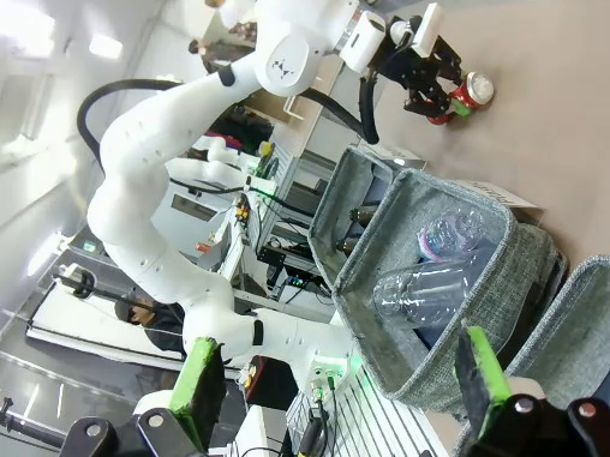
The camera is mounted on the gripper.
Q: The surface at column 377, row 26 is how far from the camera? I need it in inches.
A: 21.2 in
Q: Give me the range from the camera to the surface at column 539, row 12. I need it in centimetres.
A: 53.2 cm
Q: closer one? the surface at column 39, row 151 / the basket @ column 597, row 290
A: The basket @ column 597, row 290
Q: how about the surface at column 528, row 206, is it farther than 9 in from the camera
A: Yep
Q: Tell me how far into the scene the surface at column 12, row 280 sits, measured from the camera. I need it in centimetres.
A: 331.6 cm
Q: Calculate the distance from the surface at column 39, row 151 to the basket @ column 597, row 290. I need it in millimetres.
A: 3864 mm
